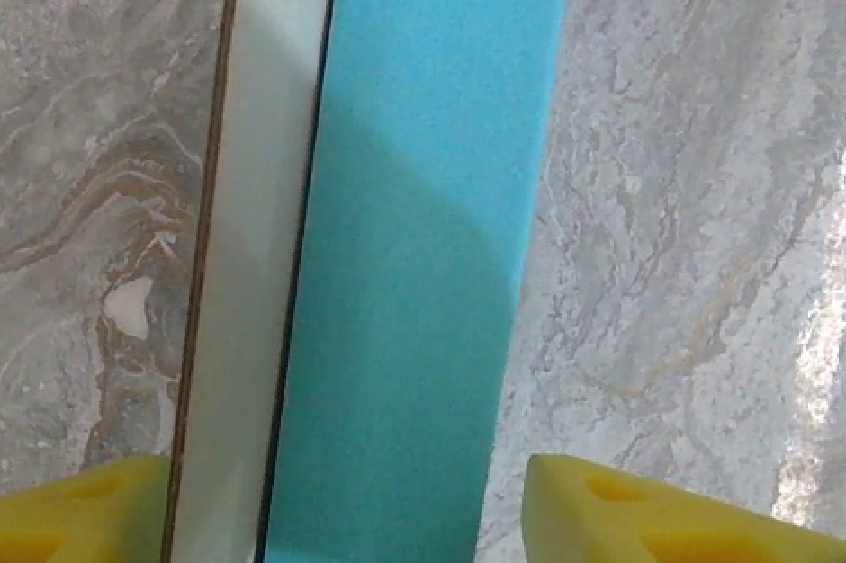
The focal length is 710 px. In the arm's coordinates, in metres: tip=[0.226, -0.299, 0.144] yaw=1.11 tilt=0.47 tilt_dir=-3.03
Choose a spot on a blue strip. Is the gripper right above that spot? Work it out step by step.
Blue strip: at (434, 229)
Where the gripper would land: (351, 495)
Offset right in the picture ≈ 0.014 m
Offset up in the picture ≈ 0.036 m
Picture right, in the arm's axes = (cos(yaw), sin(yaw)) = (cos(1.11), sin(1.11)) = (0.445, 0.896)
Picture up, in the arm's axes = (-sin(yaw), cos(yaw)) = (-0.896, 0.445)
Move = offset right × picture right + offset up × picture up = 0.014 × (0.445, 0.896) + 0.036 × (-0.896, 0.445) = (-0.026, 0.029) m
Goal = tip + move = (0.226, -0.299) + (-0.026, 0.029) = (0.200, -0.270) m
Length of the move = √((-0.026)² + 0.029²) = 0.039 m
Lined up (within 0.02 m)? 0.039 ≥ 0.02, so no
